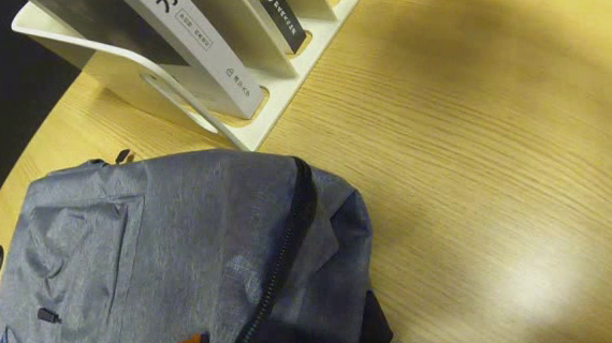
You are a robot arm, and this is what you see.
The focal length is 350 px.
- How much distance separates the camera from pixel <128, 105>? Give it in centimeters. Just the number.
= 39.6
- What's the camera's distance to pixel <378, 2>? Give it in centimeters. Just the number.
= 32.5
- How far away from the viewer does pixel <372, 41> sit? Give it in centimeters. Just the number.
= 30.1
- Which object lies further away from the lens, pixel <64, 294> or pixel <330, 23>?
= pixel <330, 23>
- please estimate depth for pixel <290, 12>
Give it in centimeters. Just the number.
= 29.3
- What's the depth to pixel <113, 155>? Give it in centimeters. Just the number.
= 36.2
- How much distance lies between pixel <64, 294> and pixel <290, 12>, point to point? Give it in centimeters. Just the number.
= 36.1
